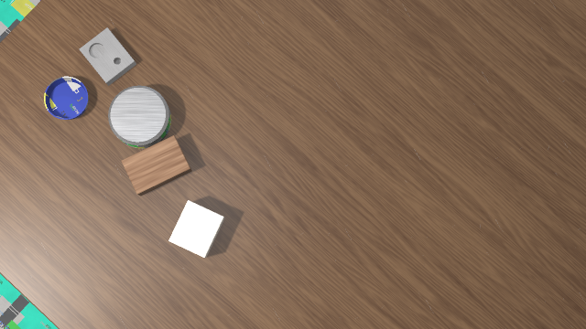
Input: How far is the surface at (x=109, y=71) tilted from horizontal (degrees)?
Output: 1
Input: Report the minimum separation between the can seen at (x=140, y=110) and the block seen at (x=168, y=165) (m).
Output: 0.004
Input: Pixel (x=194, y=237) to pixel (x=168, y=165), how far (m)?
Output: 0.106
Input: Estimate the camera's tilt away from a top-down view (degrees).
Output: 9
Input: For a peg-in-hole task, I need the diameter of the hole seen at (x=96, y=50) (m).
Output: 0.023
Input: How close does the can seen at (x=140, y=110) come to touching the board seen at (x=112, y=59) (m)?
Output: 0.028
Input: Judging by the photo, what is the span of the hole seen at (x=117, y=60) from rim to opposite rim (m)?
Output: 0.011
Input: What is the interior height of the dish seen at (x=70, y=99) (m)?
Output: 0.013
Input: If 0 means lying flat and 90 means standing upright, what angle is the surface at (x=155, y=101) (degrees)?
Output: 1
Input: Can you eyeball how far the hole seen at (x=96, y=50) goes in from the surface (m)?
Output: 0.005
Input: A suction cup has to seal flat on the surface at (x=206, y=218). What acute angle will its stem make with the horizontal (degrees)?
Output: 90
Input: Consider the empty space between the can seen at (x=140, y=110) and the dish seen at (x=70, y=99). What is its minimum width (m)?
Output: 0.036
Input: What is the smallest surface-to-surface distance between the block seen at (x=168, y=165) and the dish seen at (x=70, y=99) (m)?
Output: 0.092
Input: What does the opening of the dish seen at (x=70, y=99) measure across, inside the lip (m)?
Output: 0.059
